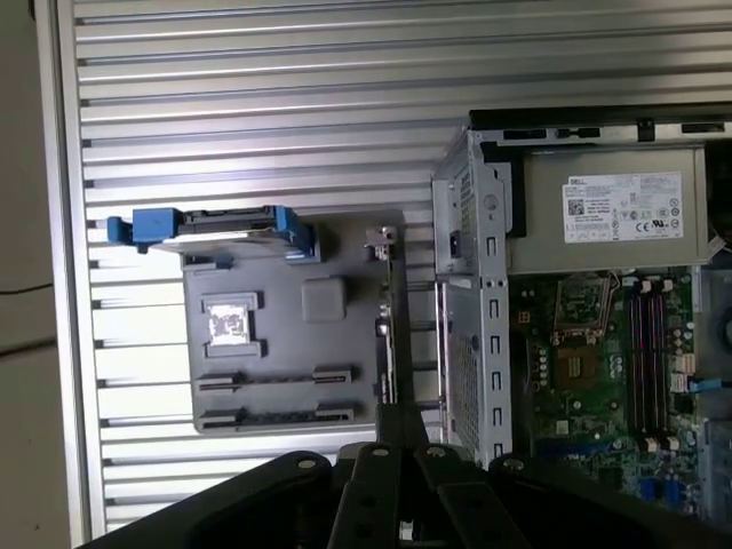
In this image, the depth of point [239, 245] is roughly 33.6 centimetres.
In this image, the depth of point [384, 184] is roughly 44.4 centimetres.
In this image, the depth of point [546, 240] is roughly 28.8 centimetres.
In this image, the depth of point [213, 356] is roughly 43.1 centimetres.
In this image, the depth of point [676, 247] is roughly 28.9 centimetres.
